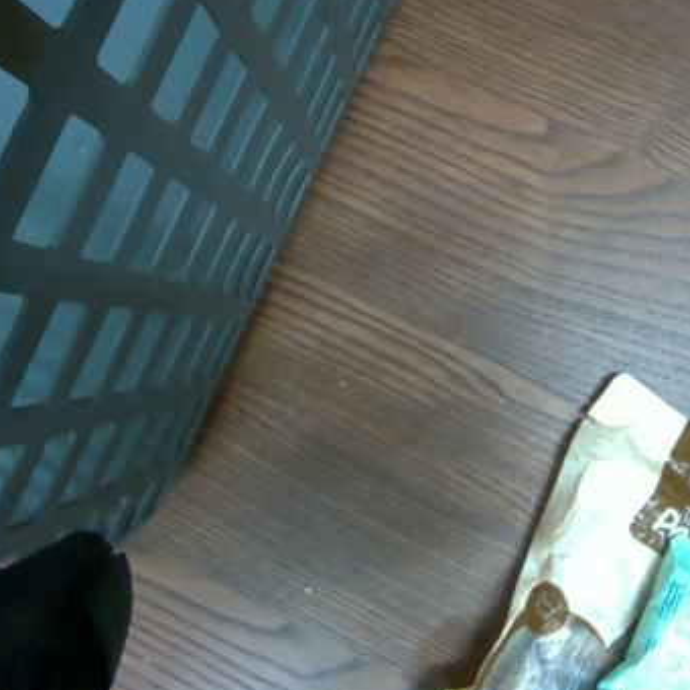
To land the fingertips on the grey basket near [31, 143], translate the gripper 7.0 cm left, 5.3 cm up and 4.7 cm forward.
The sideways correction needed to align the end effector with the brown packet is 10.5 cm right.
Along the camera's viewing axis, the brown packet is 31.0 cm out.
